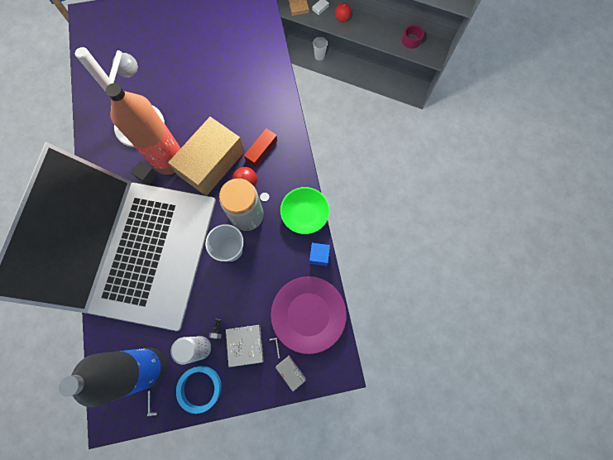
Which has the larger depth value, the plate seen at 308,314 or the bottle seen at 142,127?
My answer is the plate.
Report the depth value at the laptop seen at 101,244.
Estimated at 93.2 cm.
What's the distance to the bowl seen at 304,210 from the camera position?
Around 98.7 cm.
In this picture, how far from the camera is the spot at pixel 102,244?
Close to 93.6 cm.
